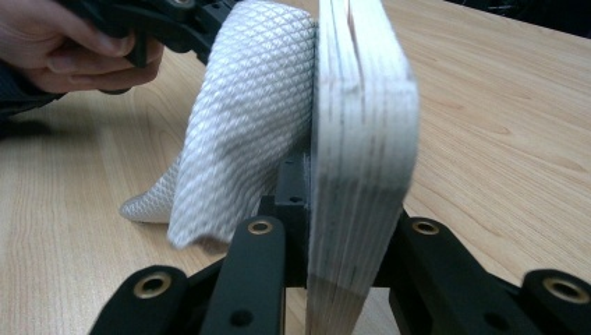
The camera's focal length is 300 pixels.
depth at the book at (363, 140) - 5 cm
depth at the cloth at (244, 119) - 10 cm
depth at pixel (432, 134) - 23 cm
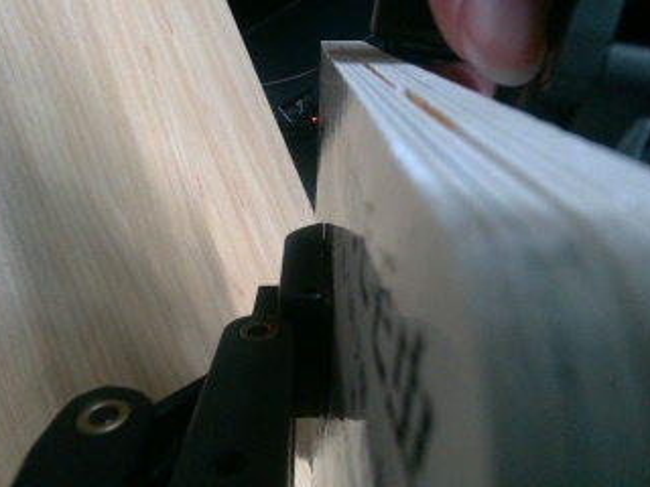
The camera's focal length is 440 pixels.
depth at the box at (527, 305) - 4 cm
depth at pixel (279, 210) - 47 cm
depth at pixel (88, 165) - 24 cm
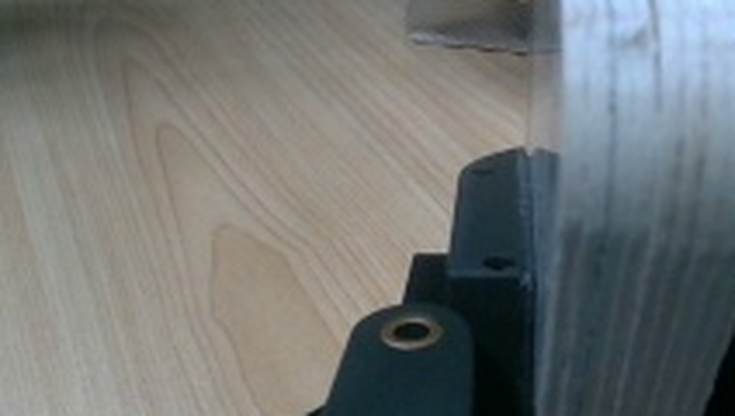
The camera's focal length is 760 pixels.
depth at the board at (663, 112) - 5 cm
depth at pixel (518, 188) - 10 cm
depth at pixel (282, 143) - 25 cm
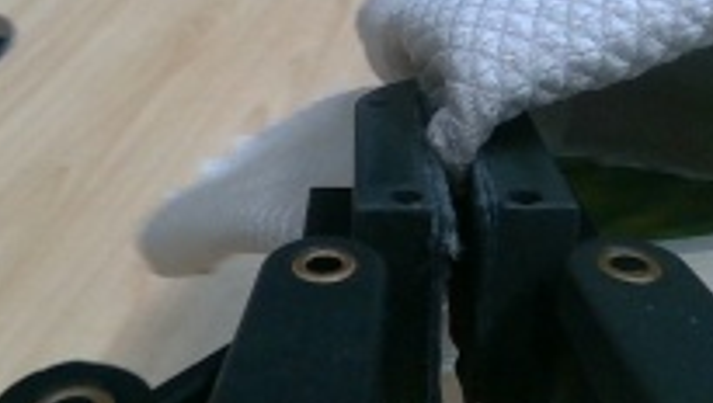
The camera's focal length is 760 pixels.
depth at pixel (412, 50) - 12 cm
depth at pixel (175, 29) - 38 cm
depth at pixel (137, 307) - 30 cm
